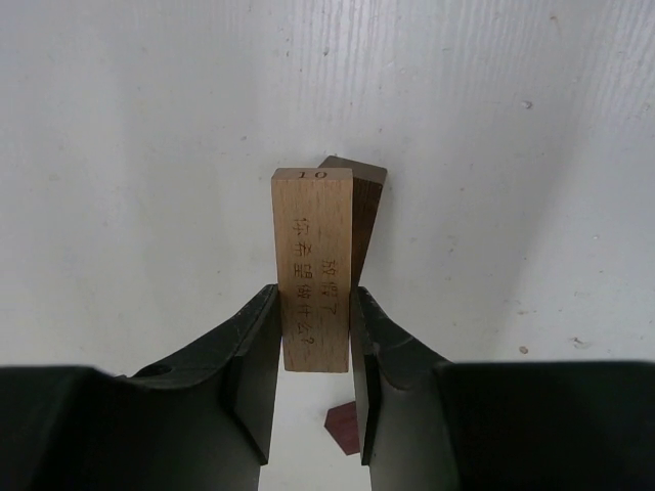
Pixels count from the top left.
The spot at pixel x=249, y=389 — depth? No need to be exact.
Depth: 84 millimetres.

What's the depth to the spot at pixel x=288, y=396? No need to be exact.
I'd estimate 267 millimetres.

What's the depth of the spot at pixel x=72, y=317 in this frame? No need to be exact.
Approximately 274 millimetres.

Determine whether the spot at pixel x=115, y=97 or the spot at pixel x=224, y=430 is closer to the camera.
The spot at pixel x=224, y=430 is closer.

